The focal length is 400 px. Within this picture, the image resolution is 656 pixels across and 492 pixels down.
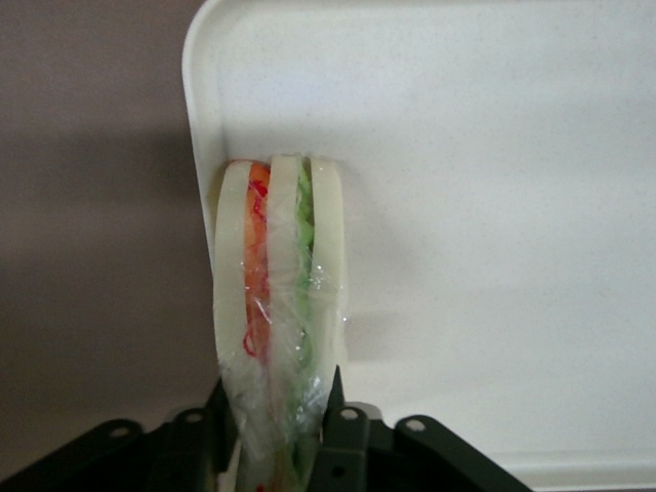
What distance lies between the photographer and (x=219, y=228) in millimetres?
148

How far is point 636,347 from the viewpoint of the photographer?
213mm

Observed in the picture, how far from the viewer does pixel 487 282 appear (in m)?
0.199

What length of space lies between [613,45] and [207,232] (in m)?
0.190

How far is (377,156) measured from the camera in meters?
0.177

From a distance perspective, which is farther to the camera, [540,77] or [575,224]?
[575,224]

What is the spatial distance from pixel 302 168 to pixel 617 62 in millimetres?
139

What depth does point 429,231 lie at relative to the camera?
0.621 ft

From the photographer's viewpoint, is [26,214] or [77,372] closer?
[26,214]

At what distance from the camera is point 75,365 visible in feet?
0.715

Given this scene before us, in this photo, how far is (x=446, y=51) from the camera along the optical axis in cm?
16.3

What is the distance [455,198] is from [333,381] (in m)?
0.101

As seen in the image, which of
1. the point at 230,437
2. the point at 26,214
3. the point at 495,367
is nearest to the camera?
the point at 230,437

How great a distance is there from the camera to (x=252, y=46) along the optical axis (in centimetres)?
16.2

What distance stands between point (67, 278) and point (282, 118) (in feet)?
0.447

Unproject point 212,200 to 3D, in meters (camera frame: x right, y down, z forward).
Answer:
(-0.053, -0.023, 0.180)

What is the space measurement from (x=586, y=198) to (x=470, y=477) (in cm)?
15.0

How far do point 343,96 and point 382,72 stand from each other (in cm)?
1.9

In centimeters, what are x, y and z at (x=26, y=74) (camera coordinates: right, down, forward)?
(-12.9, -7.5, 16.7)

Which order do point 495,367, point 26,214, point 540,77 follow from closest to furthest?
point 540,77 < point 26,214 < point 495,367

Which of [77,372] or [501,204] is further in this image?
[77,372]

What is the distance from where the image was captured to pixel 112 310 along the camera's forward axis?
20.6 cm

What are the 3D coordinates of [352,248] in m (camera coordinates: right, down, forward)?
(0.010, -0.001, 0.192)
